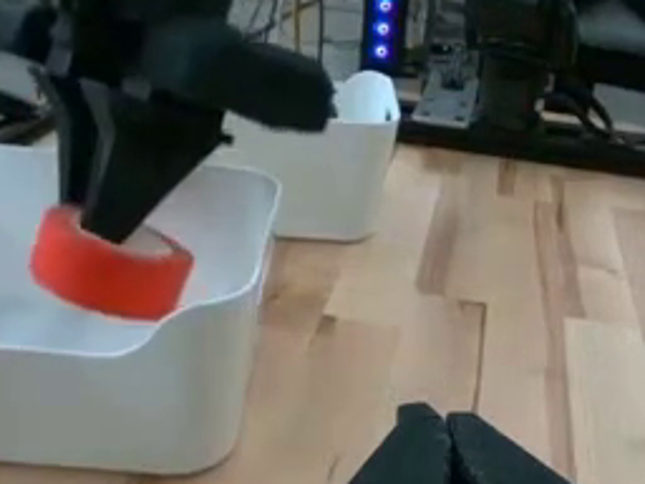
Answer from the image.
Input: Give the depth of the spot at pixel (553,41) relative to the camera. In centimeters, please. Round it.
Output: It's about 68 centimeters away.
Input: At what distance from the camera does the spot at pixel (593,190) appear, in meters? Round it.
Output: Maybe 0.65 meters.
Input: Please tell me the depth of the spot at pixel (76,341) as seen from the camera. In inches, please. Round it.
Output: Roughly 15 inches from the viewpoint.
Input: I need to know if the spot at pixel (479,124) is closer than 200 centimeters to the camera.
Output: yes
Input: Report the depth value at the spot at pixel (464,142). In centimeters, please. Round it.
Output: It's roughly 71 centimeters from the lens.
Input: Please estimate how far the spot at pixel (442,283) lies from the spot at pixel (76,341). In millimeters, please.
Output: About 207 millimeters, straight-line.
